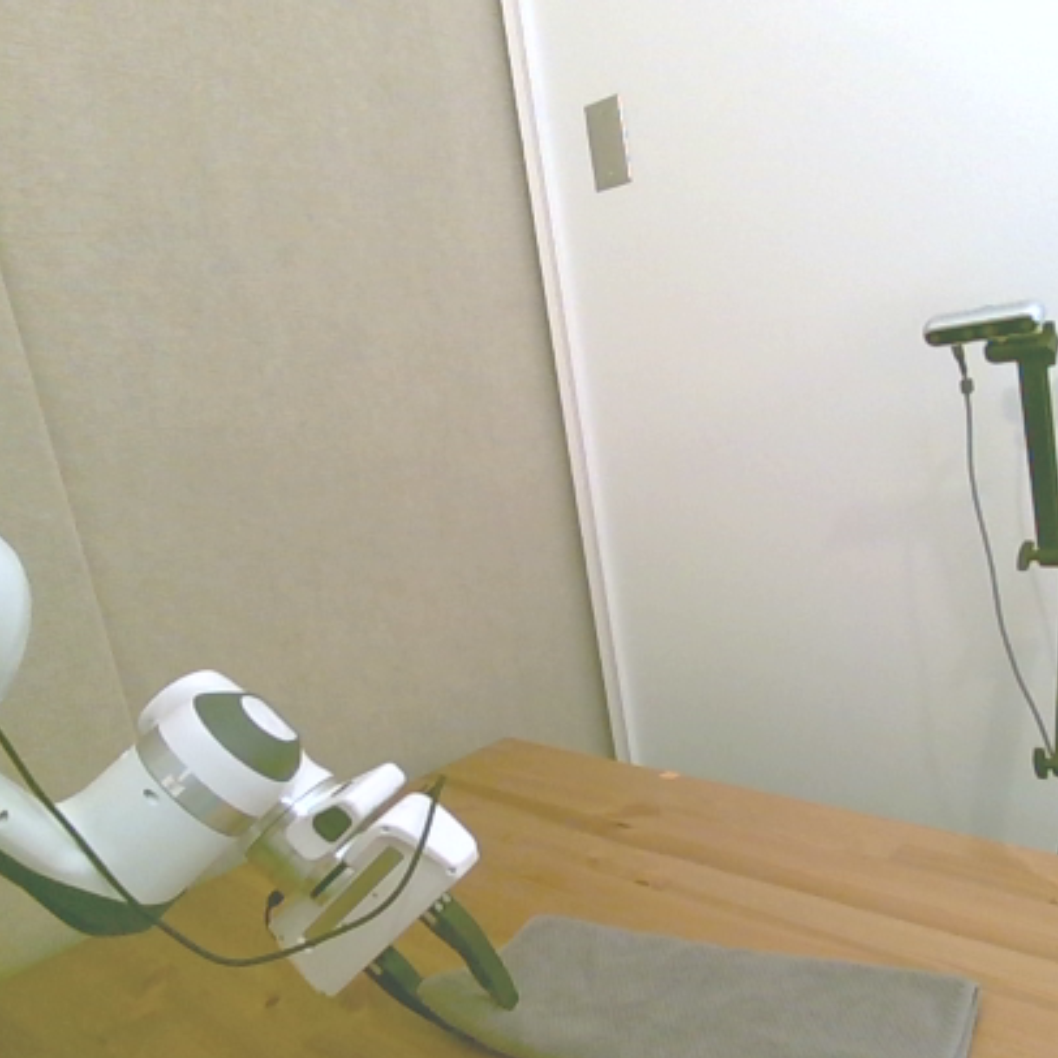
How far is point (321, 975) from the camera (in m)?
0.82
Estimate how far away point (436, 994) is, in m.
0.82
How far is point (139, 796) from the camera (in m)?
0.66
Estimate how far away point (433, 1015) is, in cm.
80.5
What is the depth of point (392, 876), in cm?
76.4
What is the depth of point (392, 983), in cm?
80.7
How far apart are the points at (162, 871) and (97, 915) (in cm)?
4.5
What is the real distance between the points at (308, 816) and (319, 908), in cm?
9.2
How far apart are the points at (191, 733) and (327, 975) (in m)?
0.26
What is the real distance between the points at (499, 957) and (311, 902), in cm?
15.3
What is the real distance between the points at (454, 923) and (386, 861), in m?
0.07
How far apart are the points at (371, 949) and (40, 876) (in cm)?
24.6
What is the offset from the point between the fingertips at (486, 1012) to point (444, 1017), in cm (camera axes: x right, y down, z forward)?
-3.4, 0.8, 1.0
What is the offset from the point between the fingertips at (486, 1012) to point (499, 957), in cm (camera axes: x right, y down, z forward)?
1.2, -4.7, -1.3
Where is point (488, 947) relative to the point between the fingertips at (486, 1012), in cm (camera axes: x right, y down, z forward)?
0.5, -5.6, -1.6
